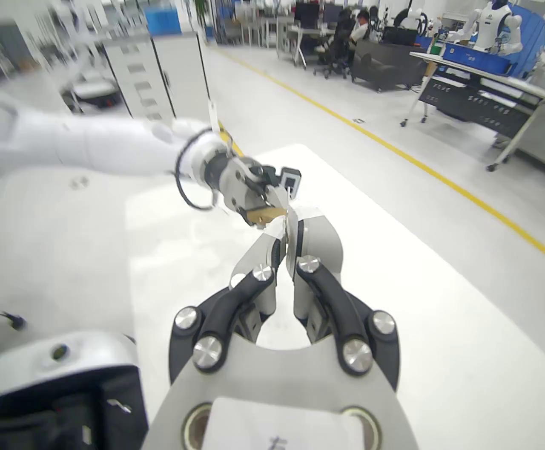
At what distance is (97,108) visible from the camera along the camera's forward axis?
286.5 cm

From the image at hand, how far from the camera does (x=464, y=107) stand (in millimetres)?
1960

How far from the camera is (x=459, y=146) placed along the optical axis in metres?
2.206

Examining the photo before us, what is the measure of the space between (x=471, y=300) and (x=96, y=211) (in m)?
2.314

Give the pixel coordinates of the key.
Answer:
(287, 222)

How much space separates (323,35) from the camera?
421.9 centimetres

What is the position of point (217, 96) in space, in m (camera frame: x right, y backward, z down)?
(-0.937, -3.264, -1.934)

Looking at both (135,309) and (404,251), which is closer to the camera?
(135,309)

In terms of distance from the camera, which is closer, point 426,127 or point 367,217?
point 367,217

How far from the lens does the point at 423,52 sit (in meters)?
3.187

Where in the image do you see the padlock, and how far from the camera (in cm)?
(265, 214), 25.6 cm

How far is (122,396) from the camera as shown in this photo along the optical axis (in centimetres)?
31.0

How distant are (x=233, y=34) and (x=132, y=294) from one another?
7077 mm

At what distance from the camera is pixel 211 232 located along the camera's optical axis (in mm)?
484

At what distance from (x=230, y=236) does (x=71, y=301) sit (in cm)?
141.5

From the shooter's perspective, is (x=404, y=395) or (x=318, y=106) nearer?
(x=404, y=395)

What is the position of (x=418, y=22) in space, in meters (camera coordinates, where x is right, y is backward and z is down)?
(2.296, -2.955, -3.075)

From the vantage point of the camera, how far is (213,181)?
309 mm

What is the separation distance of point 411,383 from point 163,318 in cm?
42.4
